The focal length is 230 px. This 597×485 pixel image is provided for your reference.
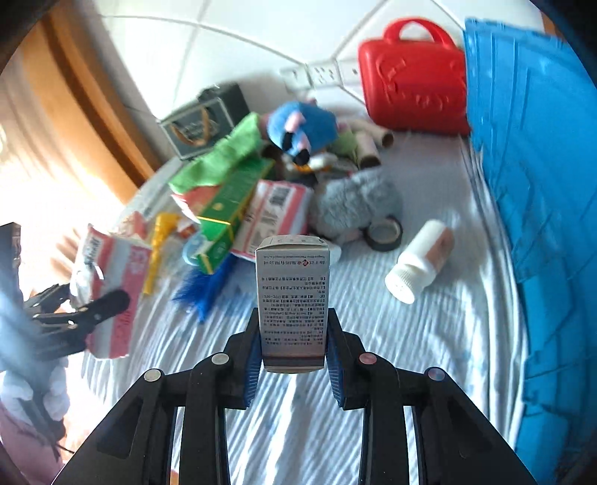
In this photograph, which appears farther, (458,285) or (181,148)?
(181,148)

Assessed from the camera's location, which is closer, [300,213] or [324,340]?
[324,340]

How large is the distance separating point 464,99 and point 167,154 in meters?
1.029

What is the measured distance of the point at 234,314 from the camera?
1.014 feet

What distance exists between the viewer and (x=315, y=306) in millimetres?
96

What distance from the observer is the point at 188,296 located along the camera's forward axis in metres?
0.323

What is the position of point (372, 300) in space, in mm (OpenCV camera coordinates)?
(94, 57, 265)

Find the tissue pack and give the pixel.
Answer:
(112, 284)

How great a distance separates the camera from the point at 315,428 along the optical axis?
195 millimetres

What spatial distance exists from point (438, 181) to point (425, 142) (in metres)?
0.143

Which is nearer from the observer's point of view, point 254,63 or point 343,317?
point 343,317

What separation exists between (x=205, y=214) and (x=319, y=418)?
28.6 cm

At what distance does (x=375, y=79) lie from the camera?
0.363 m

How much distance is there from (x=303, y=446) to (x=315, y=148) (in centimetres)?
38.9

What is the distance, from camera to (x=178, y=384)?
0.210 feet

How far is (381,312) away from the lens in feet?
0.831

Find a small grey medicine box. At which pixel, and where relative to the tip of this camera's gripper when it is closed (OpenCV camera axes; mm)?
(293, 276), offset (-2, -27, -35)

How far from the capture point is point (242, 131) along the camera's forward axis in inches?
14.04

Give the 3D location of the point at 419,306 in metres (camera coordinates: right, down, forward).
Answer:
(0.147, 0.063, 0.239)
